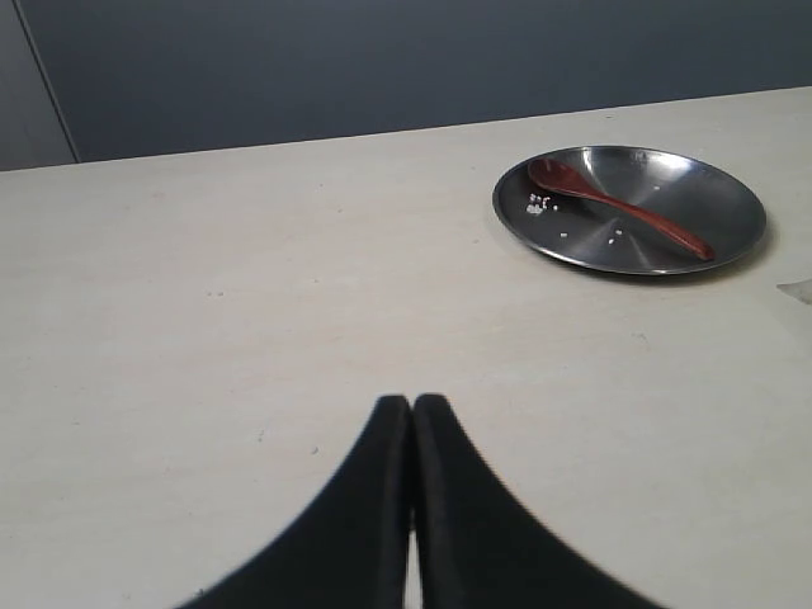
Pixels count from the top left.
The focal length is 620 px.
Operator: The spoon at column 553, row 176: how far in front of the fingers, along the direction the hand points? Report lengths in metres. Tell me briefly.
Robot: Around 0.420 meters to go.
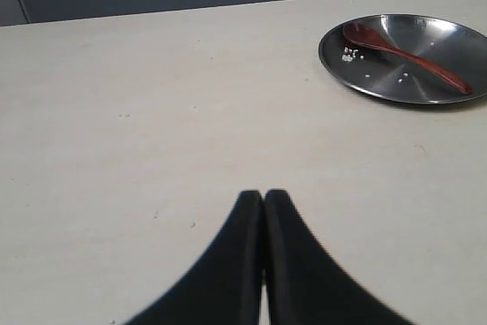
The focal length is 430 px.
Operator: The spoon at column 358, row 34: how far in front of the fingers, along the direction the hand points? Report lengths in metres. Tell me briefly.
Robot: Around 0.425 meters to go.
